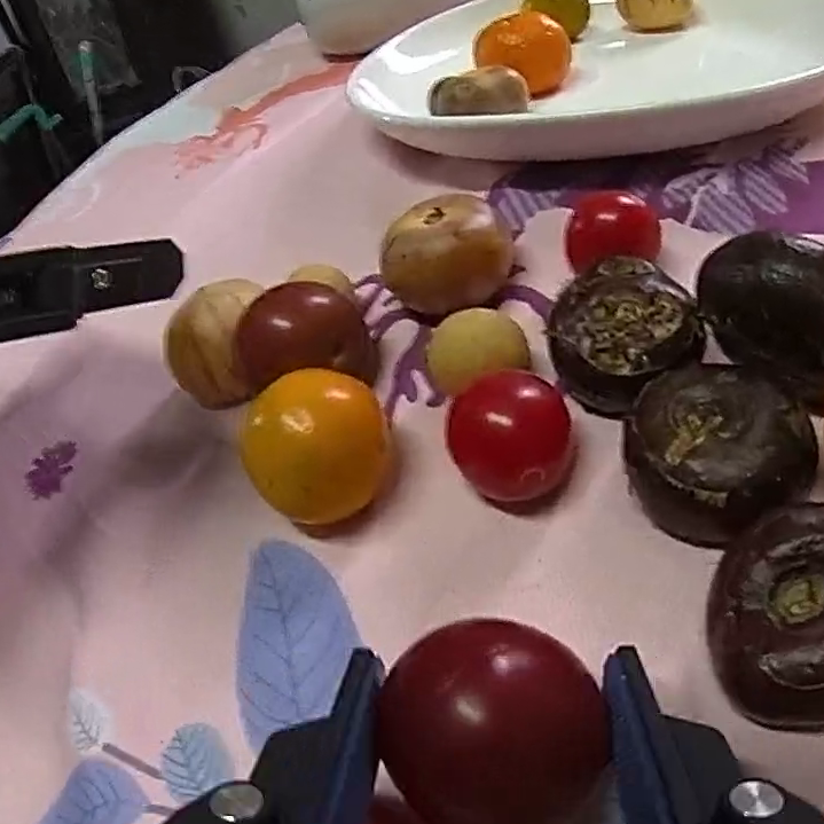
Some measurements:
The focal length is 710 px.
Q: The dark wrinkled purple fruit located at (810, 607) is the target. Which way does the small red tomato located at (511, 421) have to move in the image to reach it, right or left?
A: right
Q: Based on the photo, is the small red tomato located at (511, 421) too wide to grip with fingers that open to 1 centimeter? (yes/no)
A: yes
Q: State whether the dark wrinkled purple fruit located at (810, 607) lies to the right or left of the dark red tomato located at (493, 736) as seen in the image.
A: right
Q: Depth check: is the dark red tomato located at (493, 736) closer to or farther from the camera than the small red tomato located at (511, 421) is? Answer closer or farther.
A: closer
